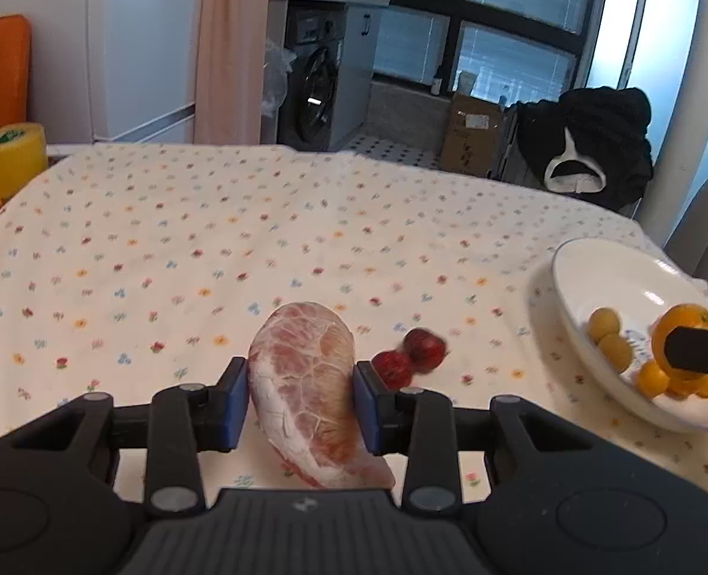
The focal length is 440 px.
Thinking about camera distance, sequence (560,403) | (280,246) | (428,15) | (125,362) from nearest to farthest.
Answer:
(125,362)
(560,403)
(280,246)
(428,15)

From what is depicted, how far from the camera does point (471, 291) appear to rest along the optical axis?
310 millimetres

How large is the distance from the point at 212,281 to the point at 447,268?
0.555 feet

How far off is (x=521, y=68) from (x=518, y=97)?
0.607 feet

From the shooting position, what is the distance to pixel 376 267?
31.5cm

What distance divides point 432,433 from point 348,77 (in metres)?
2.336

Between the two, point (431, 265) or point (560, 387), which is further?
point (431, 265)

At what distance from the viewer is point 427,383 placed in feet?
0.782

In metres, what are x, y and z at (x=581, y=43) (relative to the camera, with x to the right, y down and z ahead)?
(1.395, -1.400, 2.062)

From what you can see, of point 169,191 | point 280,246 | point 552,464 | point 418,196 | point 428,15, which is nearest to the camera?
point 552,464

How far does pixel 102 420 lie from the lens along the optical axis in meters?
0.079

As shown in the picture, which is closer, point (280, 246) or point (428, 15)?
point (280, 246)

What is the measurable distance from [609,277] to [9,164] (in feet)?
1.765

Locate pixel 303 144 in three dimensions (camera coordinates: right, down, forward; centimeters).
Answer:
(-20.6, -61.1, 180.3)

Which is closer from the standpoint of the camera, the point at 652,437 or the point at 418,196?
the point at 652,437

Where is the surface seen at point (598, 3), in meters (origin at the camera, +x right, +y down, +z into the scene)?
(1.447, -1.556, 1.827)

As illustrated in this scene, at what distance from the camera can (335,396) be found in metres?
0.138

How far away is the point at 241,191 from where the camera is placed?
14.72 inches

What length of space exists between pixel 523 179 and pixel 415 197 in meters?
0.889

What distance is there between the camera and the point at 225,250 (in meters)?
0.299

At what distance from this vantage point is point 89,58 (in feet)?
2.197

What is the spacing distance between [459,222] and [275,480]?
0.295m

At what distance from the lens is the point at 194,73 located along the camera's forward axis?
3.199ft
